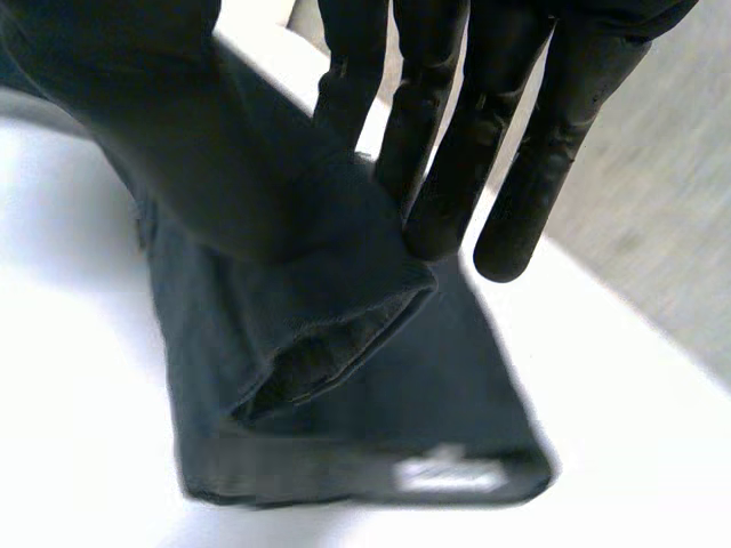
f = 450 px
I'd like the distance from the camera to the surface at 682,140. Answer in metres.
Approximately 0.570 metres.
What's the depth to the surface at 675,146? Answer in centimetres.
Approximately 57.6 centimetres.
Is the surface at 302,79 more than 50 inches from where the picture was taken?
No.
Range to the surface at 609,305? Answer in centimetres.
Approximately 62.4 centimetres.
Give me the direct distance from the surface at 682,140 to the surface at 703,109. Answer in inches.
Approximately 1.6 inches.
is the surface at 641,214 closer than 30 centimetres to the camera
No.
